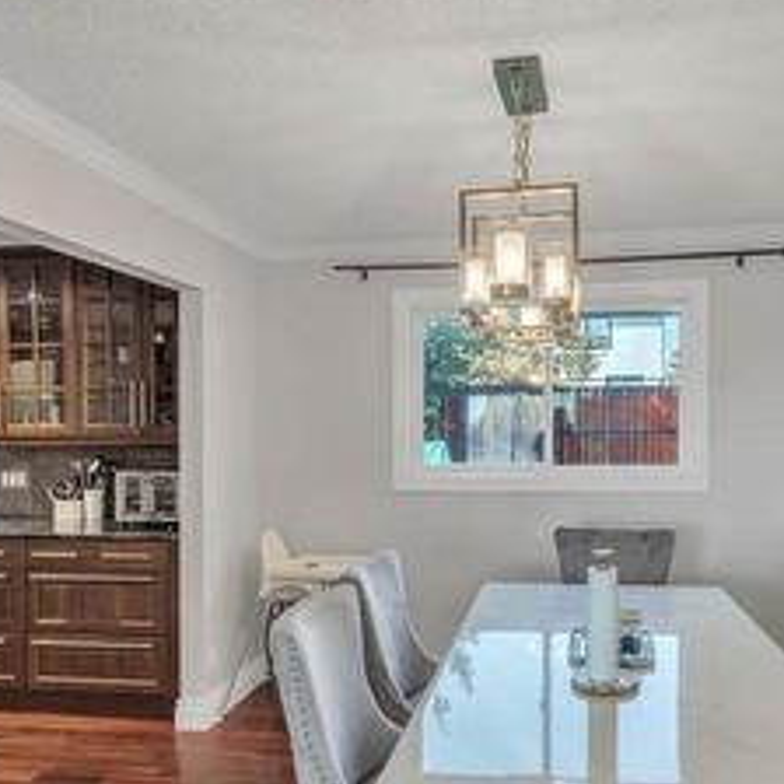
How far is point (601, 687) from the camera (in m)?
1.891
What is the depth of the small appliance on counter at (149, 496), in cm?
427.7
